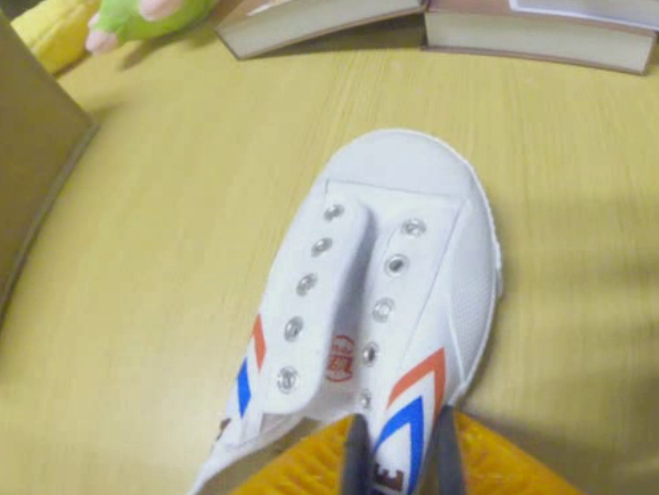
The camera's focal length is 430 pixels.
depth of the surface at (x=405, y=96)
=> 254 mm
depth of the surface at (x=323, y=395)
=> 142 mm
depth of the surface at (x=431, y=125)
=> 237 mm
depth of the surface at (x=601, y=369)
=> 148 mm
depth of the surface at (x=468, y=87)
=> 245 mm
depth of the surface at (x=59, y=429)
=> 217 mm
